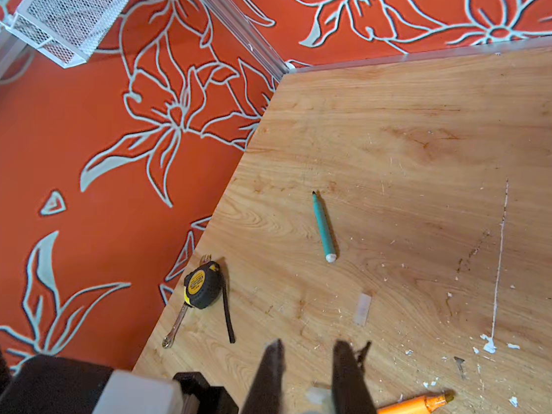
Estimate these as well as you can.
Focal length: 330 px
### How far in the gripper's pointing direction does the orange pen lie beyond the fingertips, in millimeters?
about 133 mm

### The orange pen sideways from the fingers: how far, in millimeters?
right: 114 mm

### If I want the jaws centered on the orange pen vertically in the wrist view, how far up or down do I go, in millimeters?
down: 259 mm

